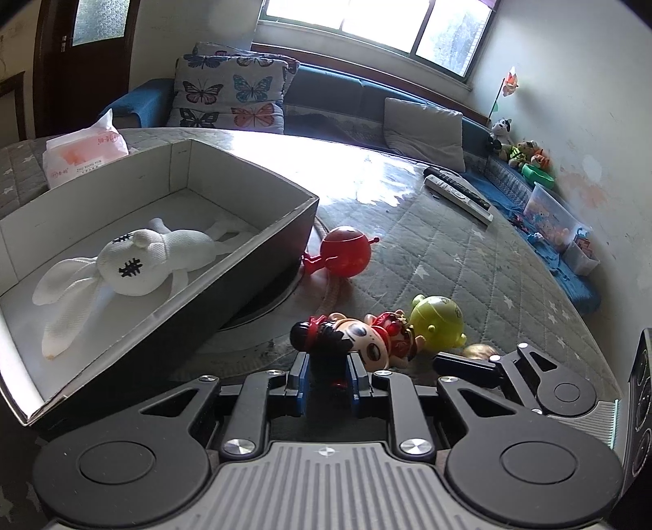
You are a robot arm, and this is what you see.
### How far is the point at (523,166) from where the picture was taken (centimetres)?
169.2

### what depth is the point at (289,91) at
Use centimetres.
150.0

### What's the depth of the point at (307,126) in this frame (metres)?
1.564

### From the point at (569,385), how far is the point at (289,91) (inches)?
73.1

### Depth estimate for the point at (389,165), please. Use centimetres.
57.5

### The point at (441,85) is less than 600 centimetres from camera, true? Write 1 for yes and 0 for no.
1

